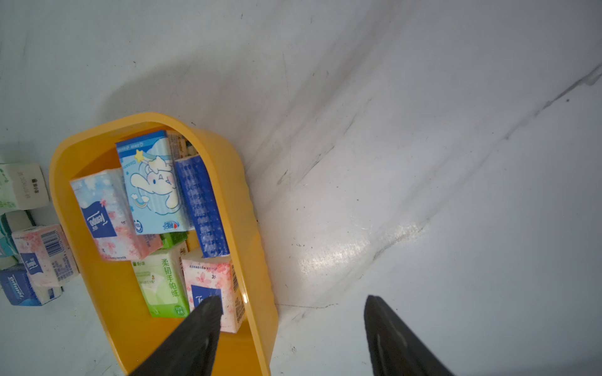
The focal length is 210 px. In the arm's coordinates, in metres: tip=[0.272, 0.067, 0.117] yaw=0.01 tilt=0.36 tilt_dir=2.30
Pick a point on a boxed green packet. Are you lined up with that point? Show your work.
Boxed green packet: pixel (160, 274)
Spot straight below the gripper: (322, 223)
Offset right in the picture ~ -0.160 m
Offset up in the picture ~ -0.054 m
Picture right, in the arm's axes = (cos(yaw), sin(yaw)) = (cos(0.01), sin(0.01)) = (1.000, 0.010)
Picture up, in the arm's axes = (-sin(yaw), cos(yaw)) = (-0.010, 1.000)
Move = offset right * picture right + offset up * picture up = -0.160 * (1.000, 0.010) + (-0.054) * (-0.010, 1.000) = (-0.159, -0.056) m
Target = tip + move = (0.272, 0.067) + (-0.159, -0.056) = (0.113, 0.011) m
Length of the move = sqrt((-0.159)**2 + (-0.056)**2) = 0.169 m
Lined up (within 0.02 m)? 0.169 >= 0.02, so no
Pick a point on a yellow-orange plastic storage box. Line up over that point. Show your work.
Yellow-orange plastic storage box: pixel (86, 153)
Spot straight below the gripper: (322, 223)
Offset right in the picture ~ -0.188 m
Offset up in the picture ~ 0.061 m
Picture right, in the arm's axes = (cos(yaw), sin(yaw)) = (cos(0.01), sin(0.01)) = (1.000, 0.010)
Picture up, in the arm's axes = (-sin(yaw), cos(yaw)) = (-0.010, 1.000)
Move = offset right * picture right + offset up * picture up = -0.188 * (1.000, 0.010) + 0.061 * (-0.010, 1.000) = (-0.189, 0.059) m
Target = tip + move = (0.272, 0.067) + (-0.189, 0.059) = (0.083, 0.126) m
Length of the move = sqrt((-0.189)**2 + 0.059**2) = 0.198 m
Lined up before the move (within 0.02 m)? 0.198 >= 0.02, so no
